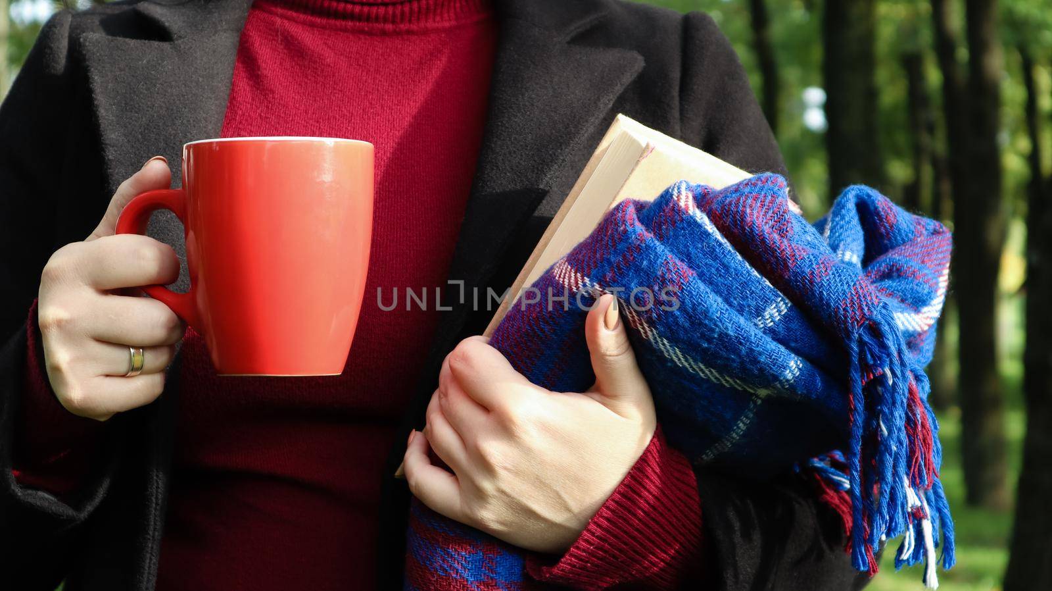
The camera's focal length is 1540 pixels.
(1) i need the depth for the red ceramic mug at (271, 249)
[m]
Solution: about 0.683 meters
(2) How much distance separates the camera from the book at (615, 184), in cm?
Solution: about 71.7 centimeters
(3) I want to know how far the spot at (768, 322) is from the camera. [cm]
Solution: about 67.8 centimeters
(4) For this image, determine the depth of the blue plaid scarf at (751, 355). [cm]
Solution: about 67.1 centimeters
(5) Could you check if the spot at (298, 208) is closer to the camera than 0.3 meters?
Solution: no
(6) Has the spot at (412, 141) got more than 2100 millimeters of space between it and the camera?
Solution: no
